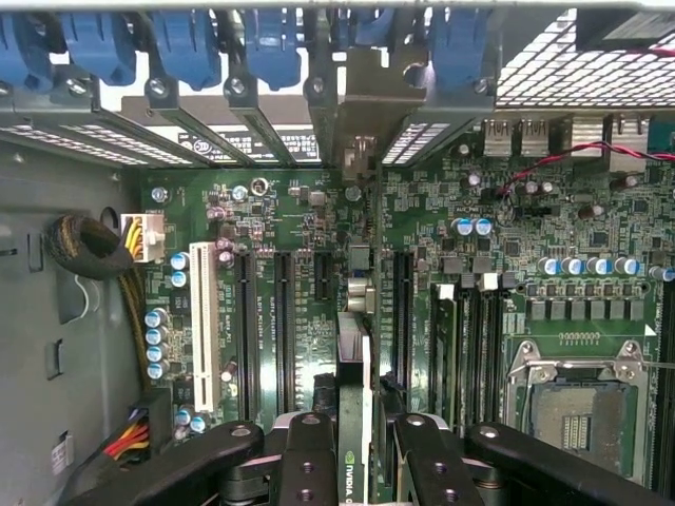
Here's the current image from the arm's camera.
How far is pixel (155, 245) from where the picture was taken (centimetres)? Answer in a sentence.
Pixel (155, 245) has a depth from the camera of 20.5cm.
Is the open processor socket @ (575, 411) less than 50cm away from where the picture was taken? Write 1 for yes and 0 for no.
1
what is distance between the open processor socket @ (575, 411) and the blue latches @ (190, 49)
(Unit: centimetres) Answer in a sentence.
Between the open processor socket @ (575, 411) and the blue latches @ (190, 49), the distance is 24.6cm.
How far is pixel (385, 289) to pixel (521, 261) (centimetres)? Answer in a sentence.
As the crow flies, pixel (385, 289) to pixel (521, 261) is 7.3cm.
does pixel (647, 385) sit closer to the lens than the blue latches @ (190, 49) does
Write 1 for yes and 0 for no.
0
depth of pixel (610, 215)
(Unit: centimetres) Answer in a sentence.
The depth at pixel (610, 215) is 21.6cm.
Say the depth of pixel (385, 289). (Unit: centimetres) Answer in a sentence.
In this image, the depth of pixel (385, 289) is roughly 21.7cm.
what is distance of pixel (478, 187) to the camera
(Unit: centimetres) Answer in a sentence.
The camera's distance to pixel (478, 187) comes out to 21.4cm.
